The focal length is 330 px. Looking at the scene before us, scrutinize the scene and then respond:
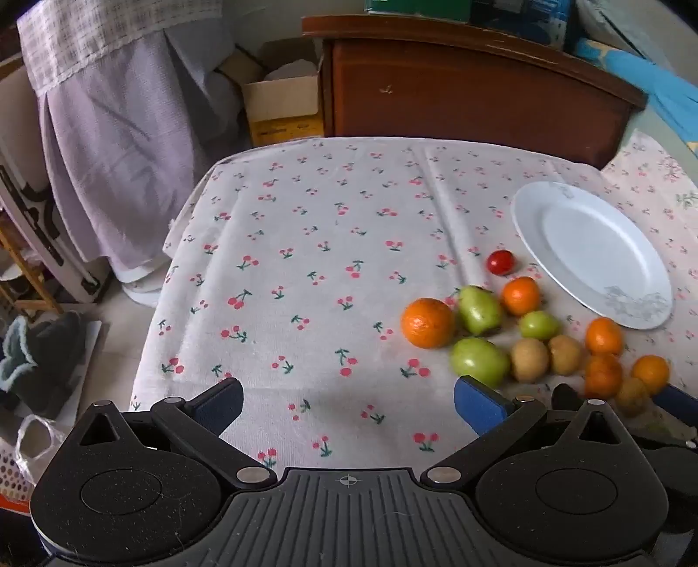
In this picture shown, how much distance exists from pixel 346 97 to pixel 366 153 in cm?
7.8

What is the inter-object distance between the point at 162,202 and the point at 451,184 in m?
0.452

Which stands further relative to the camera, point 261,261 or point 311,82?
point 311,82

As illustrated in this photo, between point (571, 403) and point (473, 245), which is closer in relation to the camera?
point (571, 403)

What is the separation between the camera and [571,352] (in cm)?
17.1

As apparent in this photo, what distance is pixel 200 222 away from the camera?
0.924ft

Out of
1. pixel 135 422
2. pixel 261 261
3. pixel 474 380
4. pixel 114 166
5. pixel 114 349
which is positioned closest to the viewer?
pixel 135 422

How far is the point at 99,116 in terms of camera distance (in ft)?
1.039

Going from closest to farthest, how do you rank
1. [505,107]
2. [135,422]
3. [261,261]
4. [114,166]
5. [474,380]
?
1. [135,422]
2. [474,380]
3. [261,261]
4. [505,107]
5. [114,166]

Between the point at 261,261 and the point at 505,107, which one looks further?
the point at 505,107

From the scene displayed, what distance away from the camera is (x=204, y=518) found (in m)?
0.044

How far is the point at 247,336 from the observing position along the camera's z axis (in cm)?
20.3

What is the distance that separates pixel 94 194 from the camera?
1.269 feet

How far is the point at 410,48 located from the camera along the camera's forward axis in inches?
11.11

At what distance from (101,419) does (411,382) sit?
0.520 ft

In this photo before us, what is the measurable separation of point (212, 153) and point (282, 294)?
0.388 meters

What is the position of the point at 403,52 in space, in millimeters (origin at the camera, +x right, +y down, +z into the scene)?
(61, -284, 288)

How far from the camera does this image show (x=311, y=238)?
0.866 feet

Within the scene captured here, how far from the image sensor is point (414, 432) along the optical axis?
166mm

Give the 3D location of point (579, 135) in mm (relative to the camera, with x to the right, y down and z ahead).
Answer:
(335, -243, 342)

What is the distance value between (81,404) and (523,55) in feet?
3.024

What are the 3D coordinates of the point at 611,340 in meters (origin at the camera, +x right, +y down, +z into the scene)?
(0.185, 0.028, 0.175)

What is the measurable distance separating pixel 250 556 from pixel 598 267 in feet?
1.091
